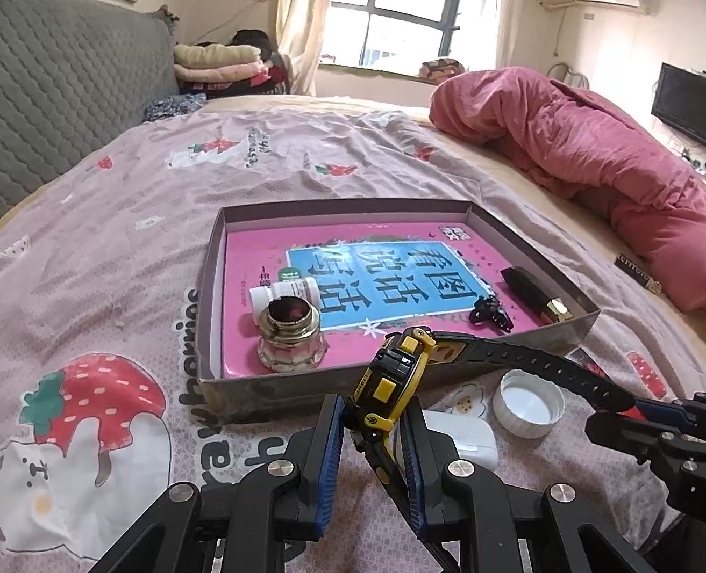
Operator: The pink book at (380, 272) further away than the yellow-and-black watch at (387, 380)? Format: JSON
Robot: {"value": true}
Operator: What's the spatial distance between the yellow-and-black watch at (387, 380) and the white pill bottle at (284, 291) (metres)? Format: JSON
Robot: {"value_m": 0.136}
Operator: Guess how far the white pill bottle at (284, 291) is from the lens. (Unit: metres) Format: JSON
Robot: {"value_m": 0.220}
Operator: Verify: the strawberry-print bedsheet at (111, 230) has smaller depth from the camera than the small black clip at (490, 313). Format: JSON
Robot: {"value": false}
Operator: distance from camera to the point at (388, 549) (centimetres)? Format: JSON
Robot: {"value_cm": 12.1}
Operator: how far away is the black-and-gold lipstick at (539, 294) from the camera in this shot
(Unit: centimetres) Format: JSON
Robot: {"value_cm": 25.8}
